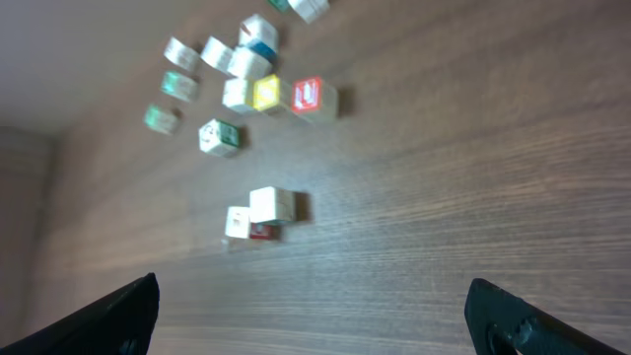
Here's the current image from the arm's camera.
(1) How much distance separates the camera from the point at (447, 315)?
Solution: approximately 0.214 m
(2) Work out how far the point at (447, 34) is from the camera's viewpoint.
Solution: approximately 0.252 m
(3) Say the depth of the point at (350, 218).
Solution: approximately 0.271 m
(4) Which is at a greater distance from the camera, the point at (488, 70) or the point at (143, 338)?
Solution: the point at (488, 70)
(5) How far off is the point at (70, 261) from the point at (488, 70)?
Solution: approximately 0.754 m
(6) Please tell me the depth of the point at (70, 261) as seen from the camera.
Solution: approximately 0.618 m
